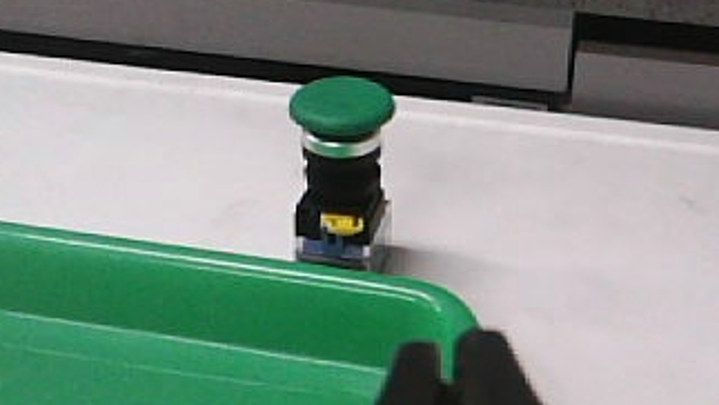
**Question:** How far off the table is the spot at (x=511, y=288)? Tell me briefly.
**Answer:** Its height is 0.0 centimeters.

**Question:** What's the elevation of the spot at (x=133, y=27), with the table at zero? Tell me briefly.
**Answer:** Its height is 2.0 centimeters.

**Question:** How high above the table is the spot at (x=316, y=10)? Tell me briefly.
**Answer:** It's 3.9 centimeters up.

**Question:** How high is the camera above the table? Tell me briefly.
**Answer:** The camera is at 26.1 centimeters.

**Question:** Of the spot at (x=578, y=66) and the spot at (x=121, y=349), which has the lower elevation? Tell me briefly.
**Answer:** The spot at (x=121, y=349) is lower.

